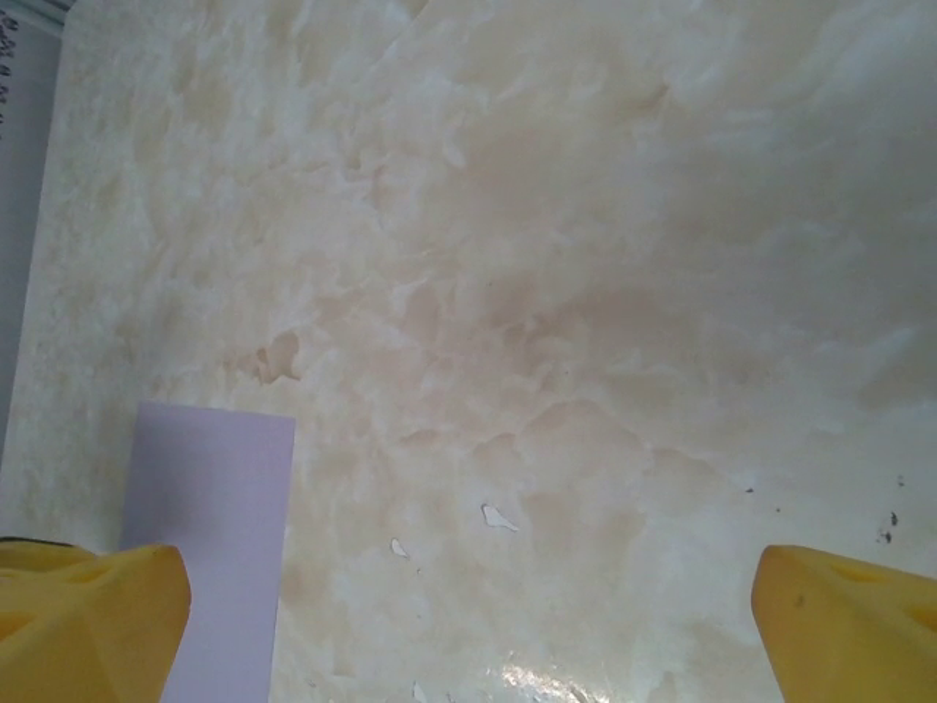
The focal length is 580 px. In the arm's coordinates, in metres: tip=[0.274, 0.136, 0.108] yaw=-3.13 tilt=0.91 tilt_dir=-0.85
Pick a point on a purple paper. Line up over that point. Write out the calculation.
Purple paper: at (210, 469)
Going straight down, the gripper lands at: (686, 527)
Gap right in the image ≈ -0.279 m
Gap up in the image ≈ 0.017 m
Image right, in the arm's axes = (cos(yaw), sin(yaw)) = (cos(-3.13), sin(-3.13)) = (-1.000, -0.012)
Image up, in the arm's axes = (-sin(yaw), cos(yaw)) = (0.012, -1.000)
Move = gap right × image right + gap up × image up = -0.279 × (-1.000, -0.012) + 0.017 × (0.012, -1.000) = (0.279, -0.014) m
Goal = tip + move = (0.274, 0.136) + (0.279, -0.014) = (0.553, 0.122) m
Distance to move = √(0.279² + (-0.014)²) = 0.279 m
Lined up already (within 0.02 m)? 0.279 ≥ 0.02, so no
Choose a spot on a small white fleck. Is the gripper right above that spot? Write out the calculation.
Small white fleck: at (492, 516)
Going straight down, the gripper lands at: (686, 527)
Gap right in the image ≈ -0.071 m
Gap up in the image ≈ 0.000 m
Image right, in the arm's axes = (cos(yaw), sin(yaw)) = (cos(-3.13), sin(-3.13)) = (-1.000, -0.012)
Image up, in the arm's axes = (-sin(yaw), cos(yaw)) = (0.012, -1.000)
Move = gap right × image right + gap up × image up = -0.071 × (-1.000, -0.012) + 0.000 × (0.012, -1.000) = (0.071, 0.001) m
Goal = tip + move = (0.274, 0.136) + (0.071, 0.001) = (0.345, 0.137) m
Distance to move = √(0.071² + 0.001²) = 0.071 m
Lined up (within 0.02 m)? 0.071 ≥ 0.02, so no
